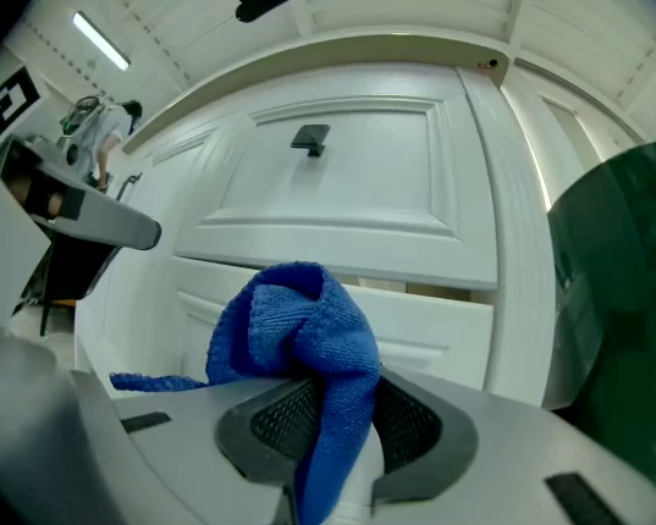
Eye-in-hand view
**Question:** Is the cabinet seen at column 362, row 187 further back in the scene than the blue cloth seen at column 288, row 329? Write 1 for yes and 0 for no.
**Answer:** 1

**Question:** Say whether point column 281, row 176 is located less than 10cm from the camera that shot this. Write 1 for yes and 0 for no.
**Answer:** 0

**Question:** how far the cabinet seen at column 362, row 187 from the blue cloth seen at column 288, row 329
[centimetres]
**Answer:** 11.6cm

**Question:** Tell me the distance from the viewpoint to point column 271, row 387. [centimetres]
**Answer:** 6.8cm

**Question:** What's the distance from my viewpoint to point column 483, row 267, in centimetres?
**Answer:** 9.5cm

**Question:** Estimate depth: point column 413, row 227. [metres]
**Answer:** 0.115m

